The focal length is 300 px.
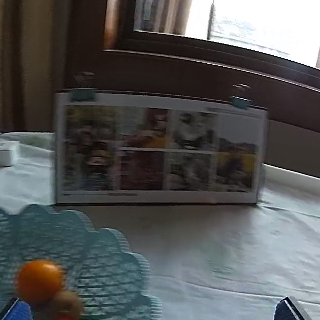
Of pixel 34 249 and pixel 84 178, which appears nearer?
pixel 34 249

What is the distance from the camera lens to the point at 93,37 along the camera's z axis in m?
0.772

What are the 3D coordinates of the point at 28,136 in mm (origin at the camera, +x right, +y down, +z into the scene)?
(-247, -52, 542)

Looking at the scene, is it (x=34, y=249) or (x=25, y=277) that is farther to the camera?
(x=34, y=249)

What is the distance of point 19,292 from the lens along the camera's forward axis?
8.10 inches

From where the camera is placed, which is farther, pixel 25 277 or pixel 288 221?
pixel 288 221

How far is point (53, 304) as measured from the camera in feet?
0.656

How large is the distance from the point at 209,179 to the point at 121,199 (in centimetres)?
12.4

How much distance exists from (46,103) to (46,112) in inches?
1.00

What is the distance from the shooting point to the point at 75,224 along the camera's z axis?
0.255 m

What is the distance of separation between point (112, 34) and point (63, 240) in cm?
71.3

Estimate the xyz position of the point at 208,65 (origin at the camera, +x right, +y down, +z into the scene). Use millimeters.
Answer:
(127, -251, 761)

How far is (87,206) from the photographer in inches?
14.78

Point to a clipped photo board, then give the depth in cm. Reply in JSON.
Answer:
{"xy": [161, 149], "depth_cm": 39.5}

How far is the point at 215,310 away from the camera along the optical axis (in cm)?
24.5

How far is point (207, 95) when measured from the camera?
2.592 ft

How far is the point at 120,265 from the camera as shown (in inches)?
8.83

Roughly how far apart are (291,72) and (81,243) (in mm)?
813
